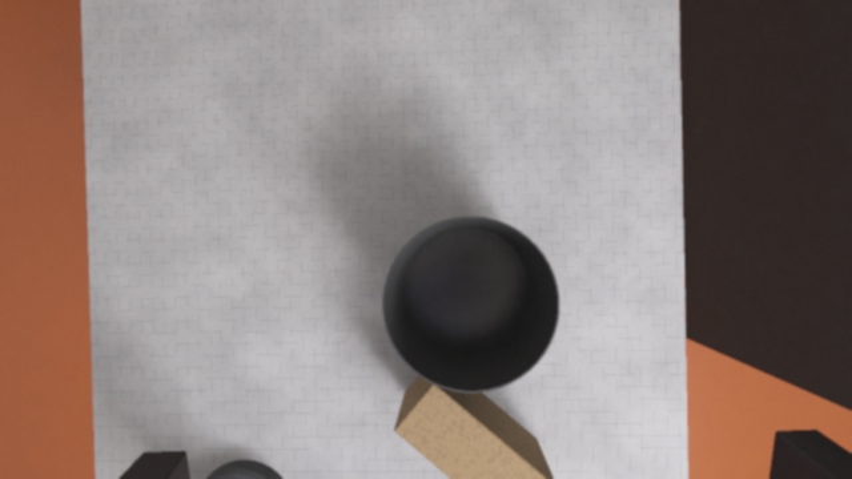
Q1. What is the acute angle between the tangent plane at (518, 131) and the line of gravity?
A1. approx. 90 deg

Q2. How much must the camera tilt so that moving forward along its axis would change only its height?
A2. approx. 3 deg

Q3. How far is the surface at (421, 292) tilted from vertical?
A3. approx. 90 deg

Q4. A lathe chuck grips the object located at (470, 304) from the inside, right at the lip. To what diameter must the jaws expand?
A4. approx. 11.5 centimetres

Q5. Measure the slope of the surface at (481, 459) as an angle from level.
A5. approx. 0 deg

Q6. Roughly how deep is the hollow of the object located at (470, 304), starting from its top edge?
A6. approx. 9.8 centimetres

